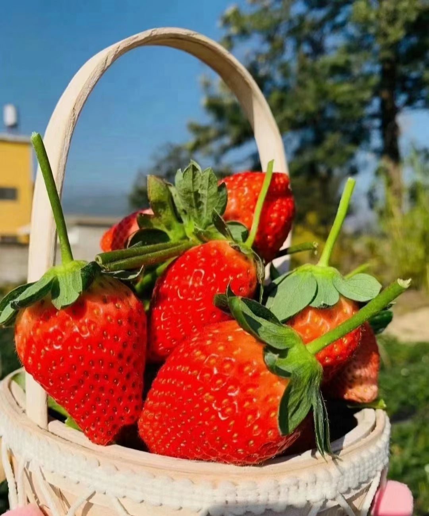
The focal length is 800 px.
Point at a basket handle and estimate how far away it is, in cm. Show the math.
Pixel: (72, 114)
Edges: (29, 414), (218, 46)
Size in the image = sqrt((218 - 29)**2 + (414 - 46)**2) = 414 px
True size ~ 13.7 cm
Distance from the camera = focal length * true size / size in the image = 800 * 13.7 / 414 = 26.5 cm
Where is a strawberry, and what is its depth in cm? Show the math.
Pixel: (243, 386)
Edges: (144, 439), (408, 283)
Size in the image = sqrt((408 - 144)**2 + (439 - 283)**2) = 307 px
True size ~ 9.0 cm
Distance from the camera = focal length * true size / size in the image = 800 * 9.0 / 307 = 23.5 cm
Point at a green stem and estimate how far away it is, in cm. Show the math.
Pixel: (53, 197)
Edges: (36, 132), (69, 260)
Size in the image = sqrt((69 - 36)**2 + (260 - 132)**2) = 132 px
True size ~ 3.9 cm
Distance from the camera = focal length * true size / size in the image = 800 * 3.9 / 132 = 23.6 cm
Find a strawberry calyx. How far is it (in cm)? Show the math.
Pixel: (299, 355)
Edges: (271, 310), (322, 454)
Size in the image = sqrt((322 - 271)**2 + (454 - 310)**2) = 153 px
True size ~ 4.4 cm
Distance from the camera = focal length * true size / size in the image = 800 * 4.4 / 153 = 23.0 cm
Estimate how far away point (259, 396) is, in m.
0.229
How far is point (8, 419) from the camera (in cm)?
25.8
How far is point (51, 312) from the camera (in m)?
0.239
